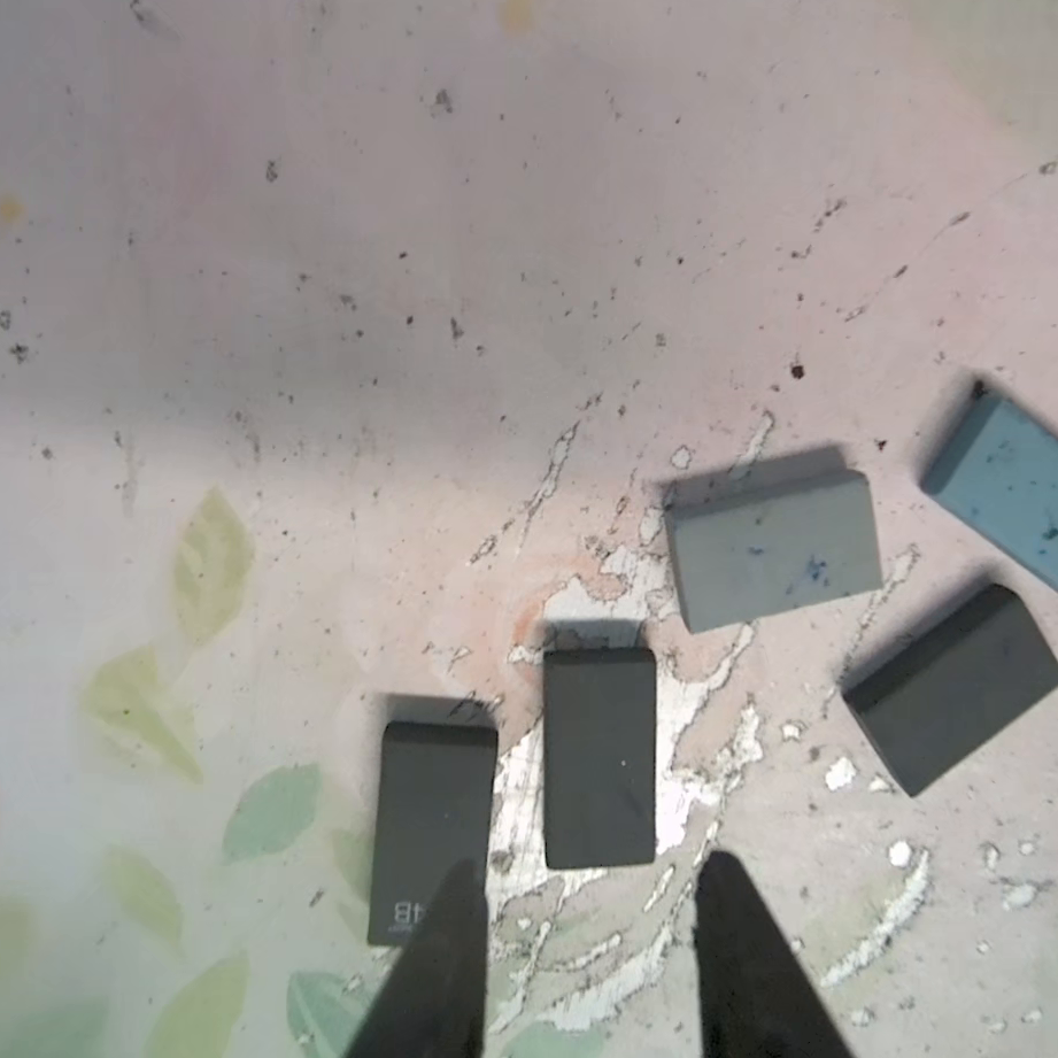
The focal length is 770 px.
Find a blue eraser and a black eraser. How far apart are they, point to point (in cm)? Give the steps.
Blue eraser: pixel (1011, 481), depth ≈ 16.9 cm
Black eraser: pixel (597, 797), depth ≈ 16.8 cm
Offset in the image plane ≈ 11.1 cm
Depth offset = 16.9 − 16.8 = 0.1 cm
Straight-line distance = √(offset in the image plane² + depth offset²) = √(11.1² + 0.1²) = 11.1 cm
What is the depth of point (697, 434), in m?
0.169
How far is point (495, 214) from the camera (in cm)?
15.9
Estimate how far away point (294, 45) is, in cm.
15.2
